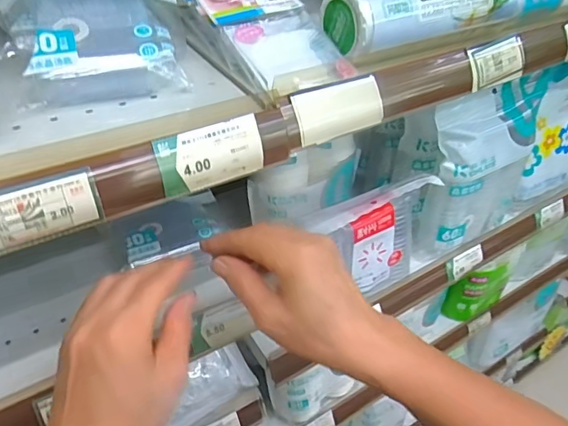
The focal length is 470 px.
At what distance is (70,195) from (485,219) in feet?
1.841

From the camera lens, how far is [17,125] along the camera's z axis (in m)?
0.291

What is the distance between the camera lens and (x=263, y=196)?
57.8cm

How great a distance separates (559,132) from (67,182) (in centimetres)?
66.5

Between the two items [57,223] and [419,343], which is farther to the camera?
[419,343]

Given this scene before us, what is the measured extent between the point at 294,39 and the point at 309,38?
0.013m

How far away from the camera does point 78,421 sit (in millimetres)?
258

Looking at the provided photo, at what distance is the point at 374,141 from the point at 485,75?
0.275 meters

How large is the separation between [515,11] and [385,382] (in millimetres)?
333

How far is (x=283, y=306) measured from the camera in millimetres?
297

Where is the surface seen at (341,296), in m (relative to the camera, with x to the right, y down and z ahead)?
(0.036, 0.052, 0.304)

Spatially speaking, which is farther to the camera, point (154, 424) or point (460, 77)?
point (460, 77)

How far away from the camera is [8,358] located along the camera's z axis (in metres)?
0.401

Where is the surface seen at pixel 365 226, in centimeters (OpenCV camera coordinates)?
(8.9, 1.4, 52.1)

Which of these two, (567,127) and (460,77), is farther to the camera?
(567,127)

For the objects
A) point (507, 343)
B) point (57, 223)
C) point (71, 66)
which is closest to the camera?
point (57, 223)

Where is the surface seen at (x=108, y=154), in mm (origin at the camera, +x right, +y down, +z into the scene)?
(-118, -39, 311)

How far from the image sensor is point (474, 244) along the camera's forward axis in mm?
665

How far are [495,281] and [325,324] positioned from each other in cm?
64.5

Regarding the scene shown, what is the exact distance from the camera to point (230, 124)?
0.303 meters

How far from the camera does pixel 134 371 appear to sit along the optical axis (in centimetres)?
26.6

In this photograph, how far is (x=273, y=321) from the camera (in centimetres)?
29.8

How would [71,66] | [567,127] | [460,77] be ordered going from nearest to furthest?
[71,66], [460,77], [567,127]
